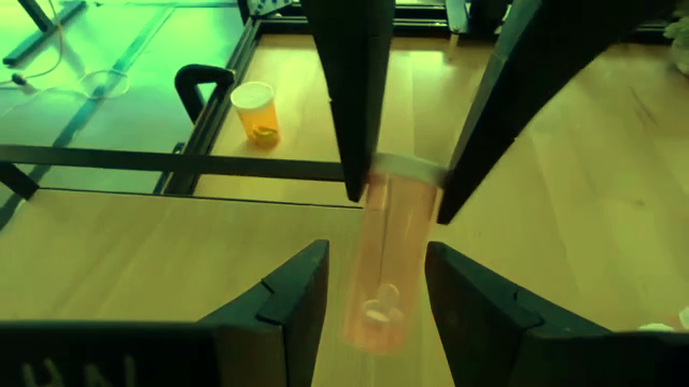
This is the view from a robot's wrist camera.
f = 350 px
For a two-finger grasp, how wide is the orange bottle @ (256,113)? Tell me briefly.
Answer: 40 mm or so.
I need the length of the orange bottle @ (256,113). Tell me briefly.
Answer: My estimate is 71 mm.
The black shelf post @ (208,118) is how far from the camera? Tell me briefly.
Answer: About 420 mm from the camera.
